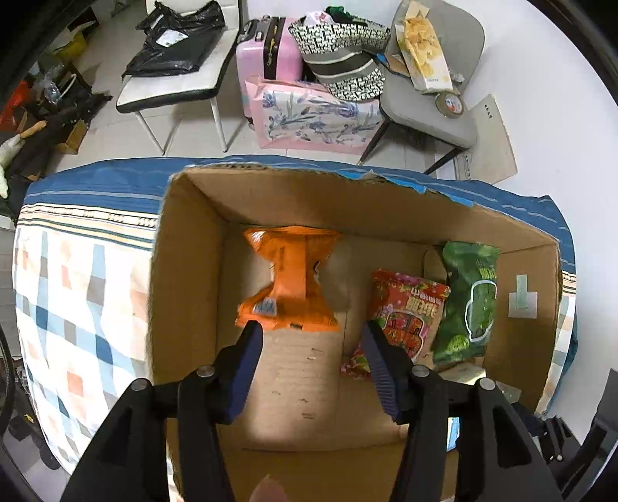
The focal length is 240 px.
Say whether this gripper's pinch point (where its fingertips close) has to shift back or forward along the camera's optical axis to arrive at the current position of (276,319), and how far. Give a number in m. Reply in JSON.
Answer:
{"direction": "forward", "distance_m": 0.054}

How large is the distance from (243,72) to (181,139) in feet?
1.862

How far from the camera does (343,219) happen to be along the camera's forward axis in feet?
0.615

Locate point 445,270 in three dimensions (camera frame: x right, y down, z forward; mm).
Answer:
(150, 10, 236)

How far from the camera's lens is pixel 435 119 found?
70.9cm

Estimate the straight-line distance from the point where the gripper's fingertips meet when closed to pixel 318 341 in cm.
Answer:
10.1

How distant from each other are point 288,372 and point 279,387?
2.0cm

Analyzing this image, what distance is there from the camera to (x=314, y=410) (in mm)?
214

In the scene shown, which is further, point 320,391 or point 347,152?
point 347,152

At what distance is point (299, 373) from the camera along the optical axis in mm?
217

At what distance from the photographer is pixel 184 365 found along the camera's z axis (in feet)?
0.459

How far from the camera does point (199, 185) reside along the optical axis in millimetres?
134

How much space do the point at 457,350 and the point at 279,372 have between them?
0.606ft

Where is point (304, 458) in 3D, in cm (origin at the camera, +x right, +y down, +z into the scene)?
(-0.9, 22.0, 19.7)

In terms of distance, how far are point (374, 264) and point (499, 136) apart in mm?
947

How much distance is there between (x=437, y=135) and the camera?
737 millimetres

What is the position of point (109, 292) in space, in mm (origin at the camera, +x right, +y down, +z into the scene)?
(-231, 36, 195)

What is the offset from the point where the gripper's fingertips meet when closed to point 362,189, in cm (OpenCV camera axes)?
(3.0, -7.7, 0.3)

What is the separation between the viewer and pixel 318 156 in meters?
1.125

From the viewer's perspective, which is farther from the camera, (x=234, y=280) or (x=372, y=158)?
(x=372, y=158)

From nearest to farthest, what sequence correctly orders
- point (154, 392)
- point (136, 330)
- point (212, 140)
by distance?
point (154, 392) < point (136, 330) < point (212, 140)

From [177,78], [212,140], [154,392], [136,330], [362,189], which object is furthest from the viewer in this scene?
[212,140]

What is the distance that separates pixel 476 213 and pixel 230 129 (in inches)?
48.66

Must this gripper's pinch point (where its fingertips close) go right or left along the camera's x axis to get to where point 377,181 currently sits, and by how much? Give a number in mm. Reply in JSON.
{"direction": "right", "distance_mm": 36}

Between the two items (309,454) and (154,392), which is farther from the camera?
(309,454)

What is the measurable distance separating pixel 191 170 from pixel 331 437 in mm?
284

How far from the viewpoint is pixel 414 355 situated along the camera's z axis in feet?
0.657
